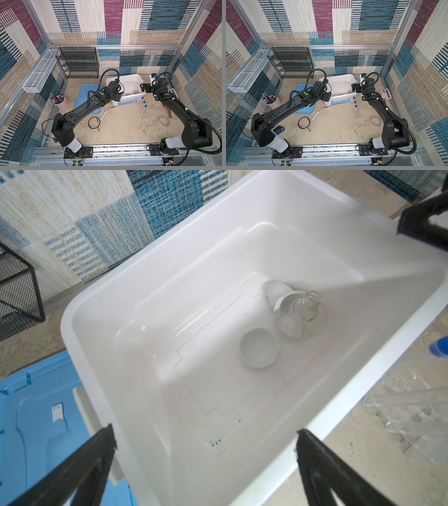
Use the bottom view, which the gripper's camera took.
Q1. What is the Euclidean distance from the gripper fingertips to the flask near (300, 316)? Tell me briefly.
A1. roughly 249 millimetres

